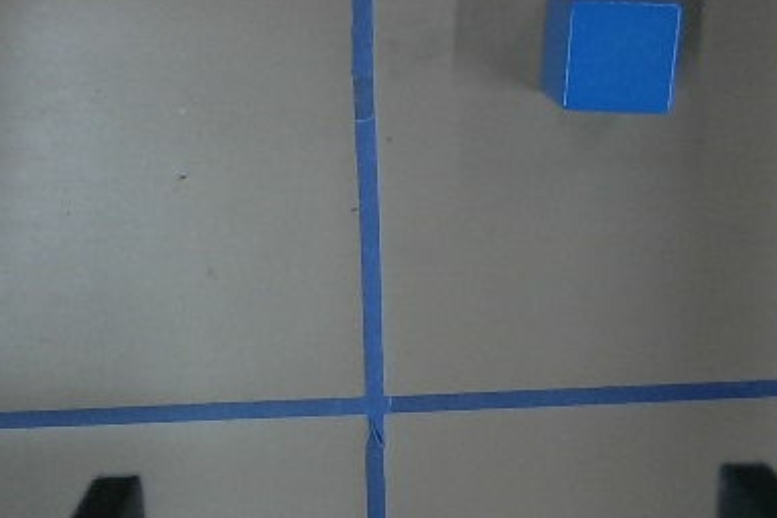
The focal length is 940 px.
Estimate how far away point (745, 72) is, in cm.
46.7
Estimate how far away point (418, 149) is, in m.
0.474
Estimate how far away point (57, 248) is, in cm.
48.2
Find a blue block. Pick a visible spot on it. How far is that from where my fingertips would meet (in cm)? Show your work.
Where the fingertips would meet: pixel (426, 497), depth ≈ 16.0 cm
Blue block: pixel (609, 47), depth ≈ 41.4 cm
Ahead = object depth - fingertip depth = 41.4 - 16.0 = 25.4 cm
Right of the fingertips ≈ 9.8 cm
Down from the fingertips ≈ -10.2 cm
Total distance = sqrt(ahead^2 + right^2 + down^2) = sqrt(25.4^2 + 9.8^2 + (-10.2)^2) = 29.1 cm
